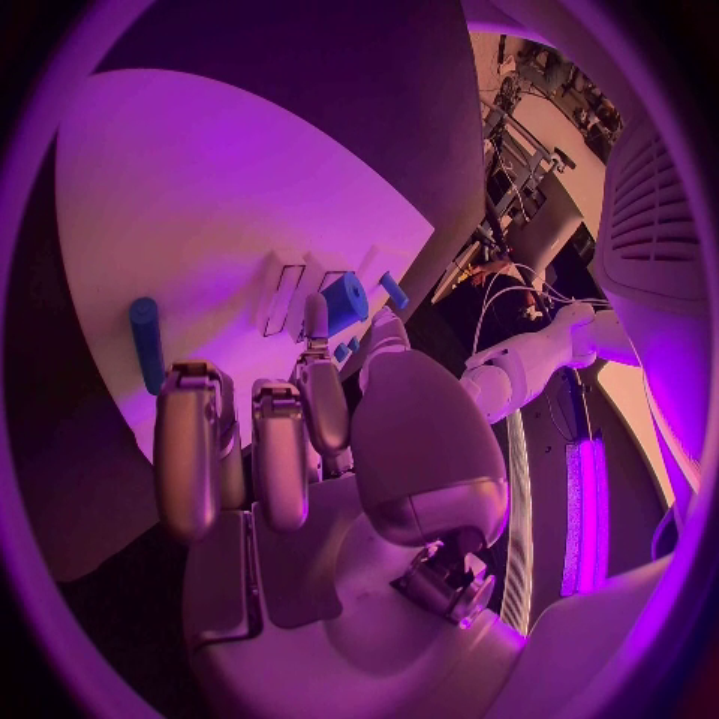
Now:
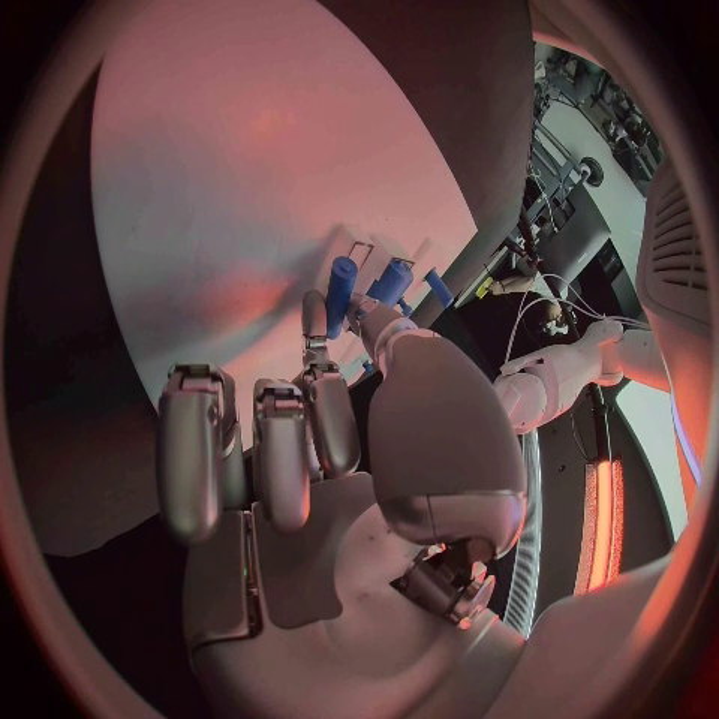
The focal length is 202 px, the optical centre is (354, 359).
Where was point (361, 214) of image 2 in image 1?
[291, 238]
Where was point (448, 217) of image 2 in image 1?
[394, 223]
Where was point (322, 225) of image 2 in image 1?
[253, 255]
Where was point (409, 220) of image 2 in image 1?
[347, 233]
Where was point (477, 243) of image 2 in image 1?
[436, 242]
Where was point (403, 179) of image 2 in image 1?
[330, 197]
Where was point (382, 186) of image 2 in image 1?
[308, 209]
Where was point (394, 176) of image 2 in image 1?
[319, 197]
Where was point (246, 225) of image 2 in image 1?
[184, 269]
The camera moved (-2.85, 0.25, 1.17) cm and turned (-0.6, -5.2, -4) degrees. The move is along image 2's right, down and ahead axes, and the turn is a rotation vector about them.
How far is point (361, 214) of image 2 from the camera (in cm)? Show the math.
Same point in image 1: (291, 238)
Lens distortion: too large to triangulate
Estimated depth ≈ 10.5 cm
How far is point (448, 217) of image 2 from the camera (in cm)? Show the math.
Same point in image 1: (394, 223)
Lens distortion: too large to triangulate
Estimated depth ≈ 17.0 cm
